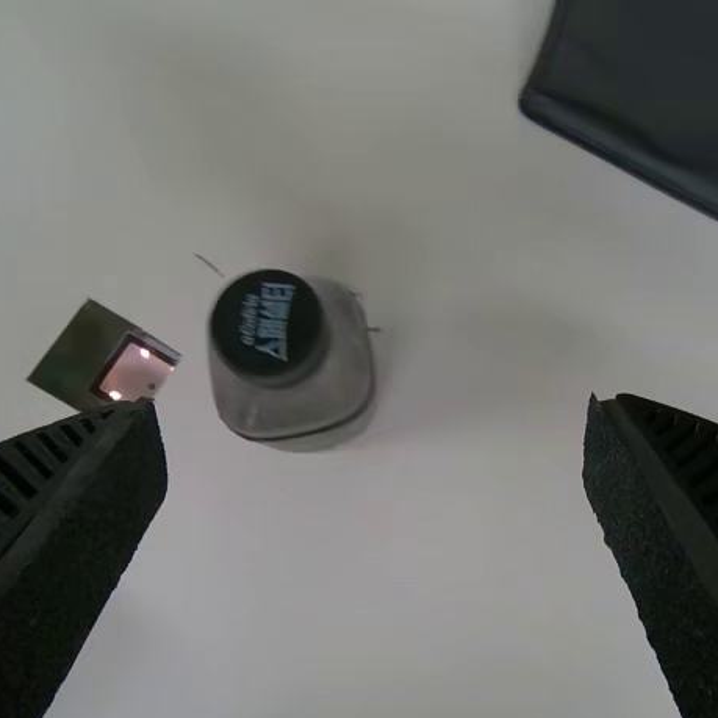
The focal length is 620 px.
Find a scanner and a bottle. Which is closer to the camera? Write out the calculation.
Scanner: pixel (108, 360), depth ~ 36.3 cm
Bottle: pixel (293, 363), depth ~ 20.3 cm
Comparison: 20.3 < 36.3
Closer: bottle
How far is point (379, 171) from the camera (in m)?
0.397
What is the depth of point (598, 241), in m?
0.395
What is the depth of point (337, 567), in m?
0.345
